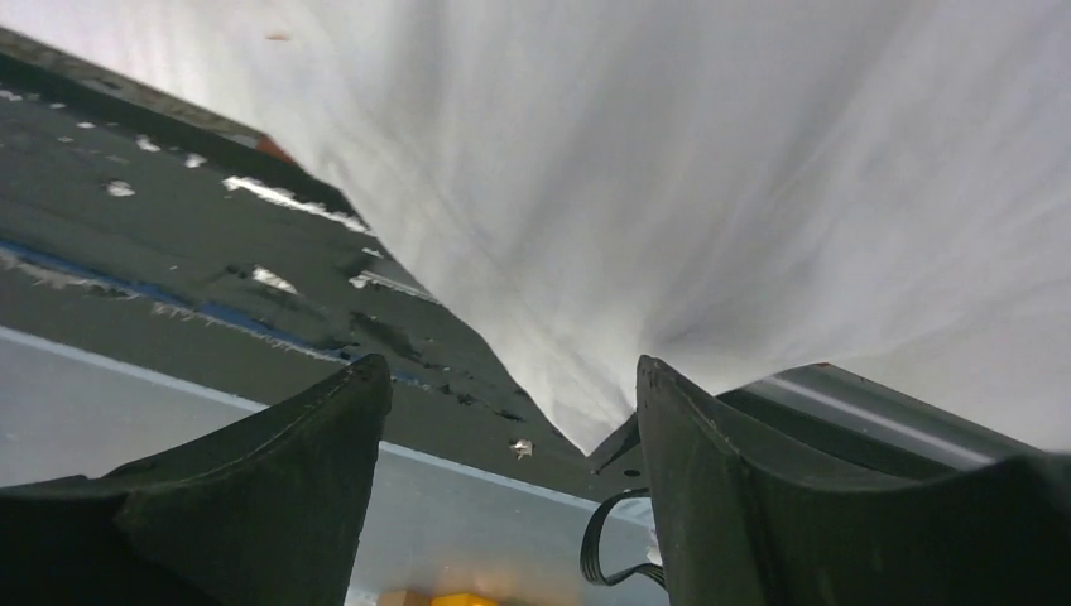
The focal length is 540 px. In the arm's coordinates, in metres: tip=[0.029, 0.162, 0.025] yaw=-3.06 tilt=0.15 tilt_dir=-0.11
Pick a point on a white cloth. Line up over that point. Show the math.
White cloth: at (738, 188)
Going straight down, the gripper lands at: (515, 331)
Offset right in the picture: about 0.049 m
Offset up in the picture: about 0.055 m
Picture right, in the arm's axes = (cos(yaw), sin(yaw)) = (cos(-3.06), sin(-3.06)) = (-0.997, -0.082)
Picture up, in the arm's axes = (-sin(yaw), cos(yaw)) = (0.082, -0.997)
Move = offset right * picture right + offset up * picture up = 0.049 * (-0.997, -0.082) + 0.055 * (0.082, -0.997) = (-0.044, -0.059) m
Goal = tip + move = (0.029, 0.162) + (-0.044, -0.059) = (-0.015, 0.103) m
Distance to move = sqrt((-0.044)^2 + (-0.059)^2) = 0.074 m
Lined up to begin with (within 0.02 m)? 0.074 >= 0.02, so no
